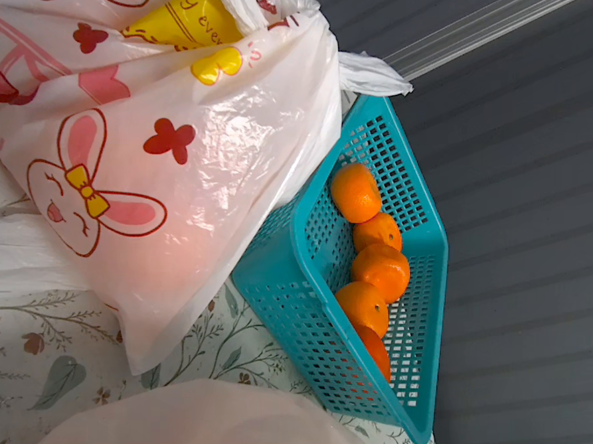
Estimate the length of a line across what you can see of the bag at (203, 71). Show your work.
Actual size ≈ 19.3 cm
Edges: (21, 185), (315, 2)
Size in pixels = sqrt((315 - 21)^2 + (185 - 2)^2) = 346 px
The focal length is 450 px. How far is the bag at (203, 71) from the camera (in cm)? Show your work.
Depth = focal length * actual size / size in pixels = 450 * 19.3 / 346 = 25.1 cm
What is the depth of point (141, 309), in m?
0.26
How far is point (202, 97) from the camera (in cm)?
23.5
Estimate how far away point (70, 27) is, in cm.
23.0
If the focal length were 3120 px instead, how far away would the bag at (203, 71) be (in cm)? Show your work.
Depth = focal length * actual size / size in pixels = 3120 * 19.3 / 346 = 174.0 cm
